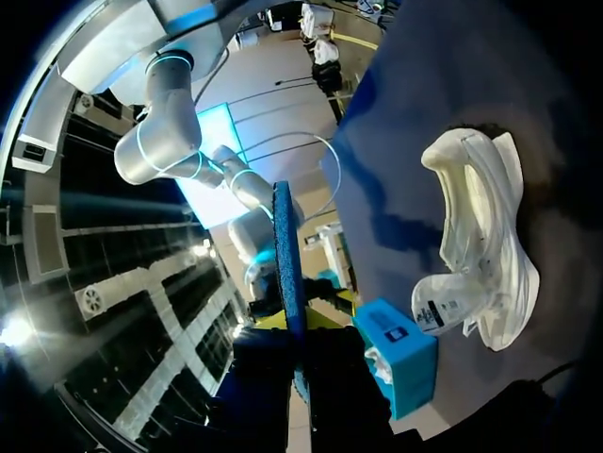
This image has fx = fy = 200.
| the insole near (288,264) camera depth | 8 cm |
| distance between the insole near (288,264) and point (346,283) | 203 cm |
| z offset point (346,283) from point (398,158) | 162 cm |
